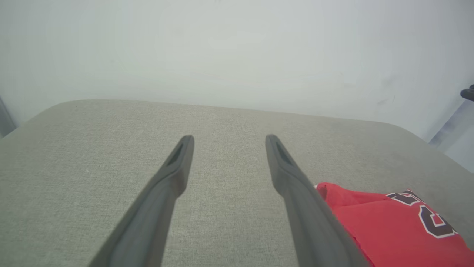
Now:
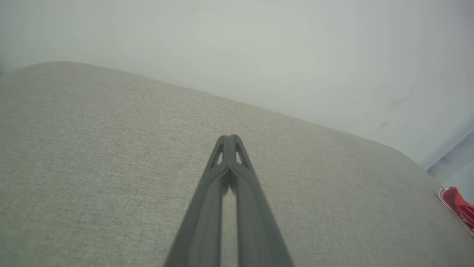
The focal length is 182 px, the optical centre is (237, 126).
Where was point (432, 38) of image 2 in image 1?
[413, 12]
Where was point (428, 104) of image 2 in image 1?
[421, 75]
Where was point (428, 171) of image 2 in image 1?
[432, 140]
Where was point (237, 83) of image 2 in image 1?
[231, 89]
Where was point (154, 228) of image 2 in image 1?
[180, 240]
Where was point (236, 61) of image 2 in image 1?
[227, 69]
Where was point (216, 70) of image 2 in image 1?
[210, 81]
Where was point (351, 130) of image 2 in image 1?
[350, 113]
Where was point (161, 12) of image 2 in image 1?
[149, 38]
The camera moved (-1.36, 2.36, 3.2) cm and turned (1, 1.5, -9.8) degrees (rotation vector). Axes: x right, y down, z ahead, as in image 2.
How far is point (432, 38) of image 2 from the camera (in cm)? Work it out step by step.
In image 1: (413, 12)
Lens distortion: too large to triangulate
Depth by eye: about 58.2 cm
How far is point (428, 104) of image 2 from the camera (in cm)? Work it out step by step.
In image 1: (421, 75)
Lens distortion: too large to triangulate
Depth by eye: about 72.0 cm
